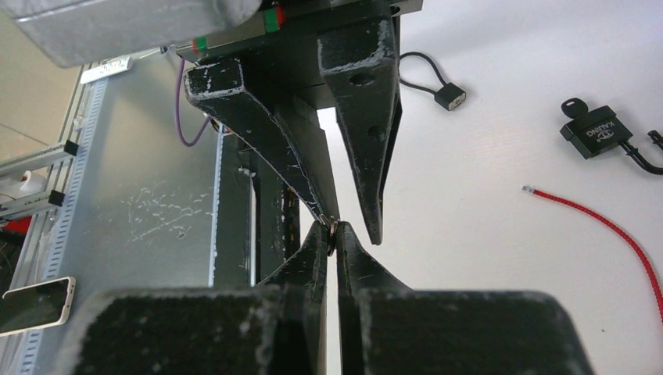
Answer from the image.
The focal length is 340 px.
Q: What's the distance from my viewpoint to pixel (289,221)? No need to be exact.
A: 52 cm
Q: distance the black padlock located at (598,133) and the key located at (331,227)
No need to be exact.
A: 42 cm
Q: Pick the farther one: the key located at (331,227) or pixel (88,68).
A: pixel (88,68)
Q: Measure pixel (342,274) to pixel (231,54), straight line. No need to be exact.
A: 7 cm
